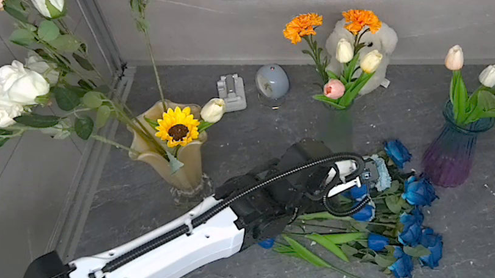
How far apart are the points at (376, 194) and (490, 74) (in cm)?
32.1
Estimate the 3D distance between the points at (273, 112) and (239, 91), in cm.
10.8
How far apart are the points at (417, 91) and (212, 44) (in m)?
0.566
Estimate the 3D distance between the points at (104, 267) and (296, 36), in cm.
50.5
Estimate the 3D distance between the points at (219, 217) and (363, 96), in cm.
70.1
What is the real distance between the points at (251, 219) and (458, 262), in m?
0.543
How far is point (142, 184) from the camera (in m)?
1.000
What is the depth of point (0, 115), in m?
0.576
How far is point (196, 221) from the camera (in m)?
0.509
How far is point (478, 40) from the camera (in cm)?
120.8
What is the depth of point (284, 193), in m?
0.582
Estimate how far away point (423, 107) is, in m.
1.143
